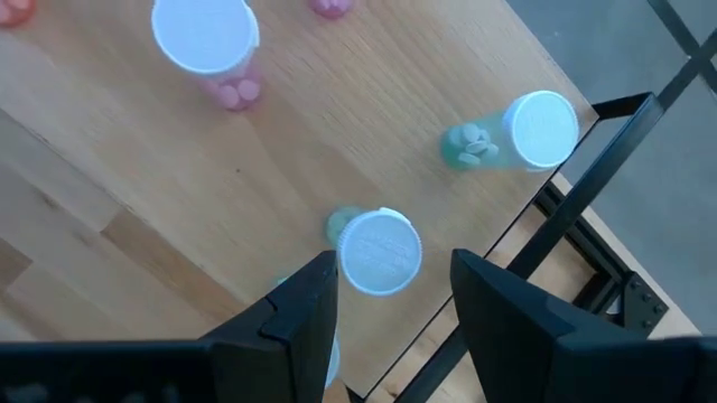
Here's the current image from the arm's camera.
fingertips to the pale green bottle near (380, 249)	0.008 metres
